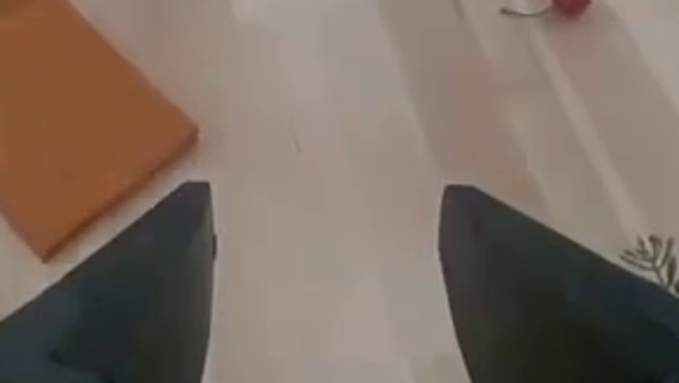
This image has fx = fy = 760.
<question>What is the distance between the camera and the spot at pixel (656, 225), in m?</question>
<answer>Its depth is about 0.41 m.</answer>
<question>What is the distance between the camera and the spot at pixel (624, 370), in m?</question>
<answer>Its depth is about 0.07 m.</answer>
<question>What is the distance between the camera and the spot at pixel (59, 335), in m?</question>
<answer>Its depth is about 0.06 m.</answer>
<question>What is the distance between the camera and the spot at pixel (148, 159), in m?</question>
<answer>Its depth is about 0.43 m.</answer>
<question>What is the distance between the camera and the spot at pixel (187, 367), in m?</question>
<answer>Its depth is about 0.08 m.</answer>
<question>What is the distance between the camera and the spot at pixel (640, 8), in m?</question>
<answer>Its depth is about 0.49 m.</answer>
